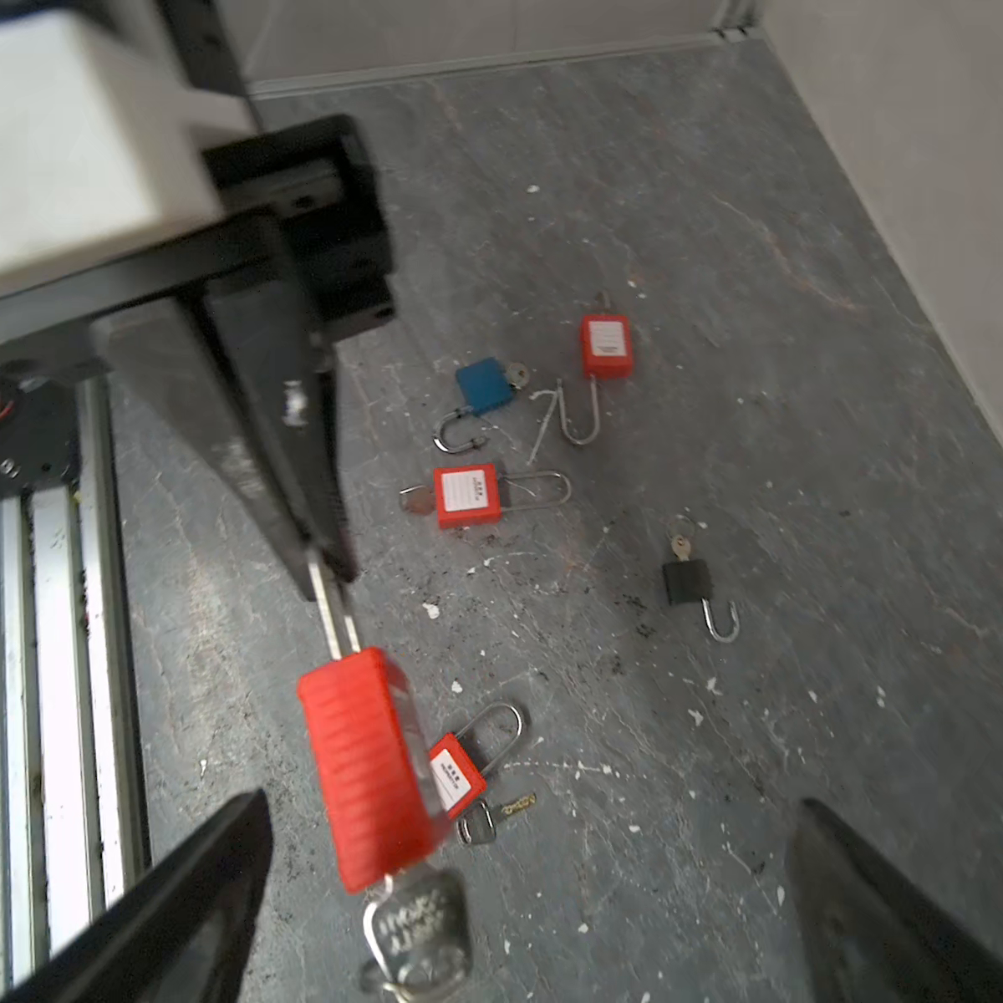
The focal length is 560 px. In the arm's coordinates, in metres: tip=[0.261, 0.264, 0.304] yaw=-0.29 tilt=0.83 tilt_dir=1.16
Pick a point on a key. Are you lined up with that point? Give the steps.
Key: at (415, 929)
Where the gripper would land if lowered vertically: (462, 752)
Offset right in the image ≈ -0.018 m
Offset up in the image ≈ -0.024 m
Image right, in the arm's axes = (cos(yaw), sin(yaw)) = (cos(-0.29), sin(-0.29)) = (0.958, -0.286)
Image up, in the arm's axes = (-sin(yaw), cos(yaw)) = (0.286, 0.958)
Move = offset right × image right + offset up × image up = -0.018 × (0.958, -0.286) + (-0.024) × (0.286, 0.958) = (-0.024, -0.018) m
Goal = tip + move = (0.261, 0.264) + (-0.024, -0.018) = (0.237, 0.246) m
Length of the move = √((-0.024)² + (-0.018)²) = 0.030 m
Lined up (within 0.02 m)? 0.030 ≥ 0.02, so no
